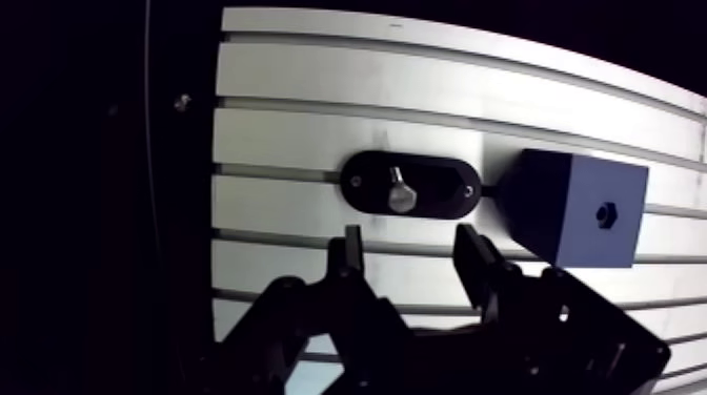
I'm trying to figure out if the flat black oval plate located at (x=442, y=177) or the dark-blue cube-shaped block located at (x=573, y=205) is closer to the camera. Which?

the dark-blue cube-shaped block

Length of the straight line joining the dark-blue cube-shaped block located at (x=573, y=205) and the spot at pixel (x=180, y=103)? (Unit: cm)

28.5 centimeters

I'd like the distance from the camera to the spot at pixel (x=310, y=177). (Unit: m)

0.300 meters

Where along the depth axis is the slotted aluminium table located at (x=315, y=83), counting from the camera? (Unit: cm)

28.1 centimeters

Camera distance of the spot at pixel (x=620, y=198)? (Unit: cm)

22.5 centimeters

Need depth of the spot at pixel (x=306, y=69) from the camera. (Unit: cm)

27.9 centimeters

